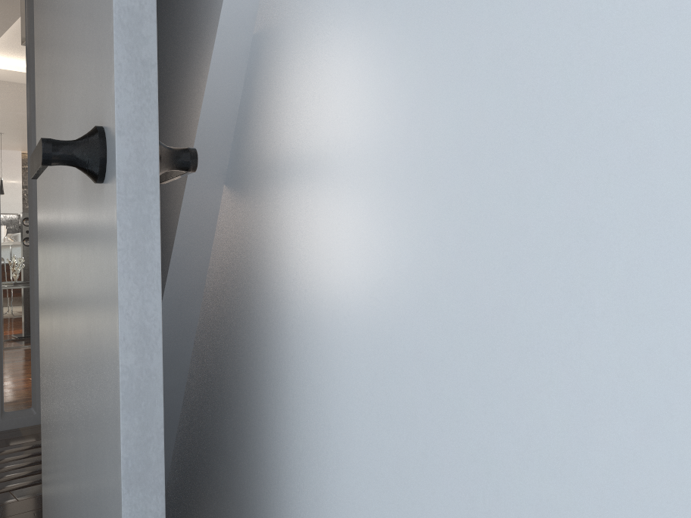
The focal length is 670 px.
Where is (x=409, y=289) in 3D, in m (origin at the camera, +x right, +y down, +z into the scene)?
(0.05, 0.02, 0.53)

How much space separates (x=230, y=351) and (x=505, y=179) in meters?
0.60

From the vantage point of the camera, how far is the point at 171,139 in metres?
0.96

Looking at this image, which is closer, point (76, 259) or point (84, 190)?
point (84, 190)

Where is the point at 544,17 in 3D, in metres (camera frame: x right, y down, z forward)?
(0.12, -0.14, 0.39)

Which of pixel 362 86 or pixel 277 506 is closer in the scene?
pixel 362 86

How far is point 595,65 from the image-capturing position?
14.0 inches

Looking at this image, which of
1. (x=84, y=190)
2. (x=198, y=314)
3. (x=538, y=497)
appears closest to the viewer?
(x=538, y=497)

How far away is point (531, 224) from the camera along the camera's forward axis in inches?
15.8

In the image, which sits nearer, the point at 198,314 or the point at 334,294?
the point at 334,294

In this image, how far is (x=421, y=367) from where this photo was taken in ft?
1.69

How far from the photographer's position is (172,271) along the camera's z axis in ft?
3.25

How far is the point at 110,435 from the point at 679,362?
0.58 meters

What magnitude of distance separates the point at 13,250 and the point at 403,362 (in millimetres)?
3376

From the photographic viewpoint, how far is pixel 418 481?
20.6 inches

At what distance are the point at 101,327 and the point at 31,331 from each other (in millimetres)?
3065

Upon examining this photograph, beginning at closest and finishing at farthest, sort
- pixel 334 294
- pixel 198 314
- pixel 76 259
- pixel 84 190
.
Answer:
pixel 334 294, pixel 84 190, pixel 76 259, pixel 198 314

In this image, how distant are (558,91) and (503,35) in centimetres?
7

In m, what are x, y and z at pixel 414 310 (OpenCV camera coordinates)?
(0.05, 0.04, 0.52)

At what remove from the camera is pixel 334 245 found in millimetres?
645

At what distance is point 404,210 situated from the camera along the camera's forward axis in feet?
1.74

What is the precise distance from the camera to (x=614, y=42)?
34cm

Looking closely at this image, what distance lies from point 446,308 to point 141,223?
34 cm
